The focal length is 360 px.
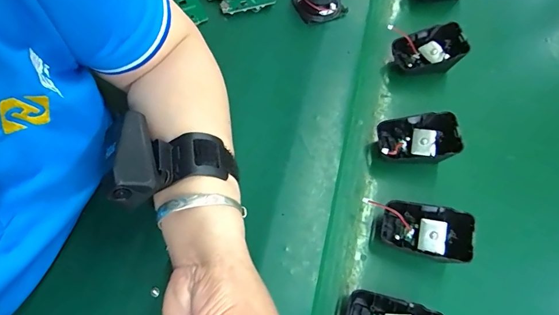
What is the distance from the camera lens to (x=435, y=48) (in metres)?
0.411

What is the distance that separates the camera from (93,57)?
25.5cm

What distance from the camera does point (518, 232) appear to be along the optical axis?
1.317 feet

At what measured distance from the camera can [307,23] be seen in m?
0.434

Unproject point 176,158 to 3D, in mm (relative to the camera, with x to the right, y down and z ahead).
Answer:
(-74, 1, 253)

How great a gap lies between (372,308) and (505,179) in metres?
0.269

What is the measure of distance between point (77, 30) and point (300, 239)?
233mm

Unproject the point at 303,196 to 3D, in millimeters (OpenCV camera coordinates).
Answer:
(21, 37, 339)

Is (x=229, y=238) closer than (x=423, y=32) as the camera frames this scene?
Yes

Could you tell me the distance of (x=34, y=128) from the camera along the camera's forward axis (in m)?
0.212

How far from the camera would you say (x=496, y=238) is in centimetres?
40.5

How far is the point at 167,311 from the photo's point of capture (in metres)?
0.220

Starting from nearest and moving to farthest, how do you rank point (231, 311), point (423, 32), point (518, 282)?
point (231, 311), point (518, 282), point (423, 32)

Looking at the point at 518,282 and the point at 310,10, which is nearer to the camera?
the point at 518,282

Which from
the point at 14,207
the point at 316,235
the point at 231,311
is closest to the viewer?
the point at 231,311

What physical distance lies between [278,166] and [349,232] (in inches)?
3.47

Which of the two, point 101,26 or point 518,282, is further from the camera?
point 518,282

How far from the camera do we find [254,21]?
0.434m

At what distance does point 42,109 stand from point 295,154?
8.58 inches

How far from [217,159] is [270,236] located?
0.329 feet

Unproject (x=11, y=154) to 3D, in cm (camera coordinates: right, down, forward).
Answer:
(-16.2, -0.2, 20.6)

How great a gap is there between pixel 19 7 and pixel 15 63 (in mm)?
29

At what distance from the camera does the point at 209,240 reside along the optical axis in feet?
0.741
